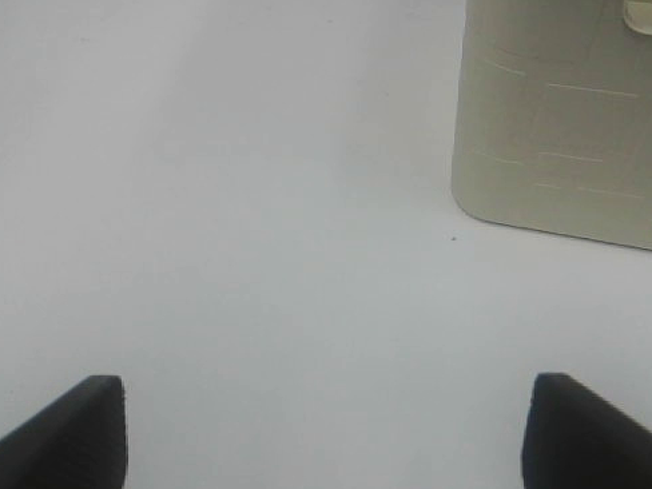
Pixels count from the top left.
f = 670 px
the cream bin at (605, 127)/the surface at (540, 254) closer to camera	The cream bin at (605, 127).
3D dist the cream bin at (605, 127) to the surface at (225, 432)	10.6 inches.
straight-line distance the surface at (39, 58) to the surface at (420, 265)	15.4 inches.
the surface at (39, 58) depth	23.3 inches.
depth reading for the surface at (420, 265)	17.4 inches.
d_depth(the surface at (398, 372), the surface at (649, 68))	2.2 inches.
